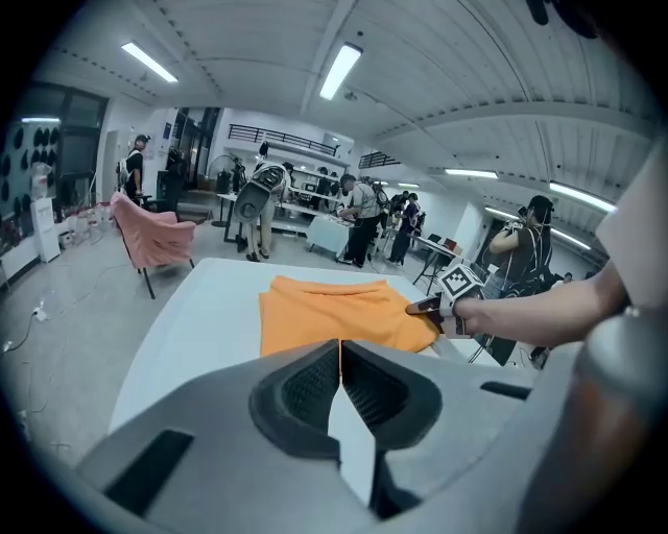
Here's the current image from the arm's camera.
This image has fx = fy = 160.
1. please estimate depth for the spot at pixel [368, 145]
Give it in millimetres. No need to be exact.
3479
2. Which sits in front relative to the camera, the spot at pixel [199, 336] or the spot at pixel [383, 135]?
spot at pixel [199, 336]
3. I need to know which of the spot at pixel [410, 305] and the spot at pixel [458, 276] is farther from the camera.
spot at pixel [410, 305]
4. What's the 3D distance the spot at pixel [368, 145] to the spot at pixel [410, 305] in millimetres? No need to be exact.
4475
5. I want the one farther from the camera, the spot at pixel [353, 330] or the spot at pixel [227, 239].
spot at pixel [227, 239]
